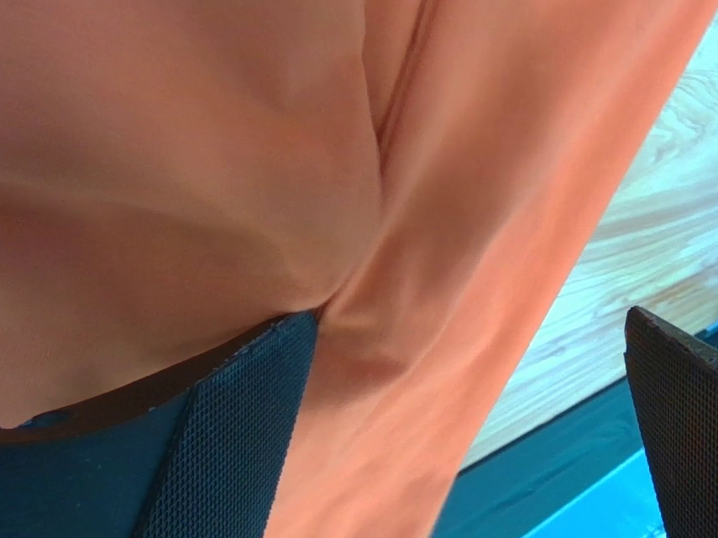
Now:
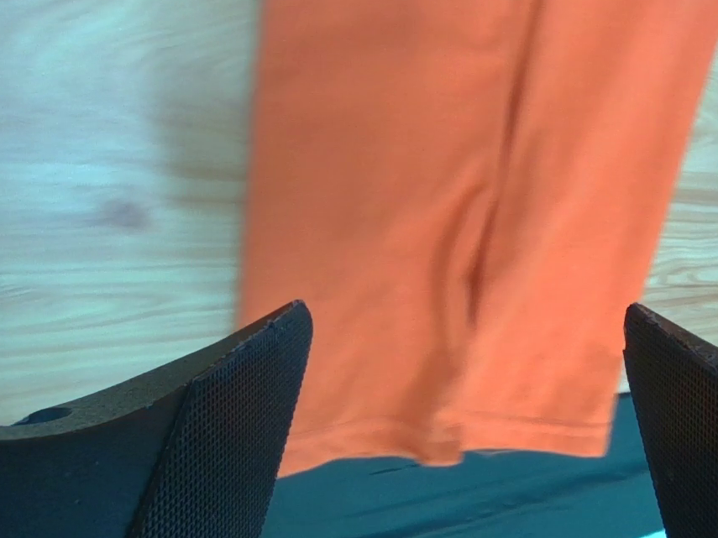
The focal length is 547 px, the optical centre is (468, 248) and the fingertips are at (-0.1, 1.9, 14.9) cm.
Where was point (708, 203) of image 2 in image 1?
[657, 223]
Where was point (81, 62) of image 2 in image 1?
out of view
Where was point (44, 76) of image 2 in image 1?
out of view
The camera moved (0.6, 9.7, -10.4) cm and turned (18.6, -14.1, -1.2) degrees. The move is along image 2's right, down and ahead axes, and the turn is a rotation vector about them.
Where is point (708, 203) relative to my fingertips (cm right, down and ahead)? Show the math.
Same point in image 1: (657, 223)
Lens distortion: small
With the camera's turn undone = (657, 223) rotated by (-18.6, 14.1, 1.2) degrees = (838, 421)
Disparity in y = 421 - 203 = 218 px
Pixels from centre = 421 - 248 = 173 px
Depth = (focal length · move down - pixels from centre · move ahead) / disparity = (547 · 9.7 - 173 · (-10.4)) / 218 = (5305.9 - (-1799.2)) / 218 = 7105.1 / 218 = 32.6 cm
Right of the camera = (x - centre x) · depth / focal length = (708 - 468) · 32.6 / 547 = 14.3 cm
Down from the camera = (y - centre y) · depth / focal length = (203 - 248) · 32.6 / 547 = -2.7 cm
From the fingertips = (right, down, depth) - fingertips = (14.3, -2.7, 32.6) - (-0.1, 1.9, 14.9) = (14.4, -4.6, 17.7) cm
Would the fingertips close on that exact spot? no
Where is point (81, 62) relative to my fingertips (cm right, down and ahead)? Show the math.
Same point in image 1: out of view, so can't triangulate
Depth by eye ≈ 18.2 cm
Right of the camera ≈ -13.1 cm
Down from the camera ≈ -6.3 cm
From the fingertips = (right, down, depth) - fingertips = (-13.1, -6.3, 18.2) - (-0.1, 1.9, 14.9) = (-13.0, -8.2, 3.3) cm
Would the fingertips close on that exact spot? no
